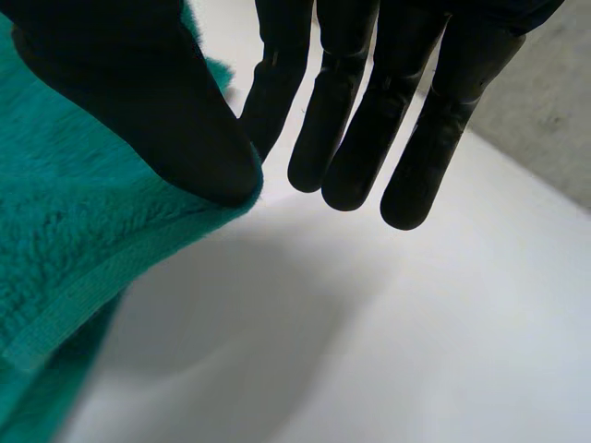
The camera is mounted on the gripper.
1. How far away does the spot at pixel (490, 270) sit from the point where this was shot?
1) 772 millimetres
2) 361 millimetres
2
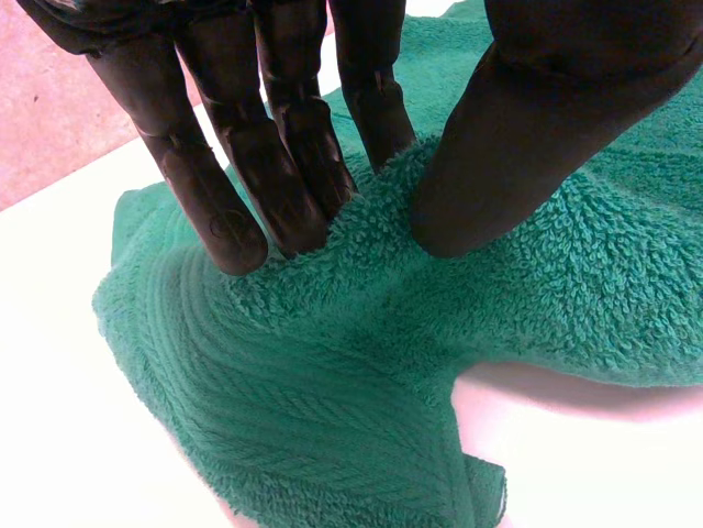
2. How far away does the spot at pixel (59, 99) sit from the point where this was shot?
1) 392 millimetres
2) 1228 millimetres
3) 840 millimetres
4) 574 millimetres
4
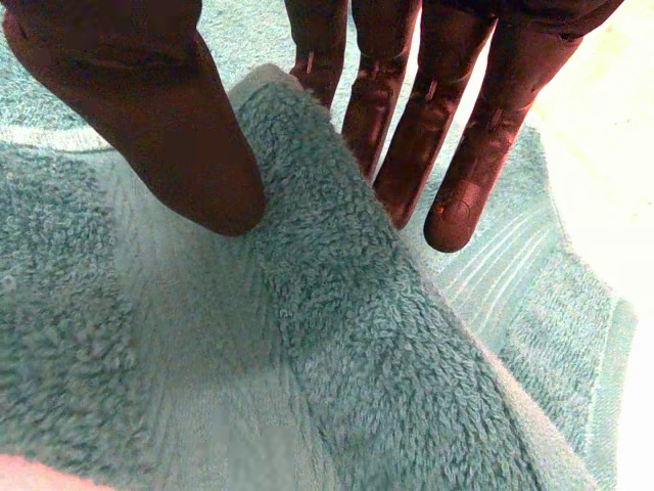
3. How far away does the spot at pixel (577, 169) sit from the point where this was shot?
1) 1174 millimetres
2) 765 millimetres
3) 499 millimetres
3
